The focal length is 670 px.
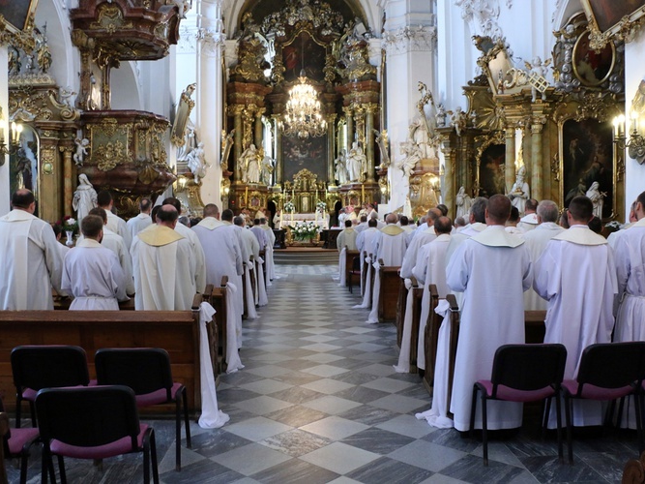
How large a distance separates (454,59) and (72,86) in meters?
11.3

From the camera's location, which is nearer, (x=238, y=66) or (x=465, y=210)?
(x=465, y=210)

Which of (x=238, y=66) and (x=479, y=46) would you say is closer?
(x=479, y=46)

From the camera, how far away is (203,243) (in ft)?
28.6

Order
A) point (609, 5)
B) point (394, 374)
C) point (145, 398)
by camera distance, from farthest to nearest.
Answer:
point (609, 5), point (394, 374), point (145, 398)

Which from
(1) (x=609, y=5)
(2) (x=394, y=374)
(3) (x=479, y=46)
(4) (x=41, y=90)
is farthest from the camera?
(3) (x=479, y=46)

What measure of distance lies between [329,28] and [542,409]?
92.1 ft

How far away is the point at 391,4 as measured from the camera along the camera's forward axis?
84.0 feet

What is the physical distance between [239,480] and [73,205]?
8242 millimetres

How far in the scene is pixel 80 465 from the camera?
14.6 ft

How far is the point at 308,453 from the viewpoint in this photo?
15.3 ft

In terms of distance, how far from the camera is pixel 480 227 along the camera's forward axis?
6067 millimetres

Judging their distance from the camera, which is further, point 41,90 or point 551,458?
point 41,90

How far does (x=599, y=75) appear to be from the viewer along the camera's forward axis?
1287 centimetres

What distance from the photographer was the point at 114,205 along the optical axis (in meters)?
12.0

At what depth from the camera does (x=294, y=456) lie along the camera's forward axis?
15.2ft

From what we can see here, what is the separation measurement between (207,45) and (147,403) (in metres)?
22.7

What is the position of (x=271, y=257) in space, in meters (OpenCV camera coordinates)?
(-1.30, 0.38, 16.94)

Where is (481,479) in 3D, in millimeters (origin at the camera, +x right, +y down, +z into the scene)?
(986, 1476, 4155)

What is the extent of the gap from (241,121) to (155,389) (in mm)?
26661

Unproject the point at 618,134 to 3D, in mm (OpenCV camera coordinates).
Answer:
(5073, -1848, 11443)

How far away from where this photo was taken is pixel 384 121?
27113 millimetres

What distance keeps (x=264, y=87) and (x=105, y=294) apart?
25.5 m
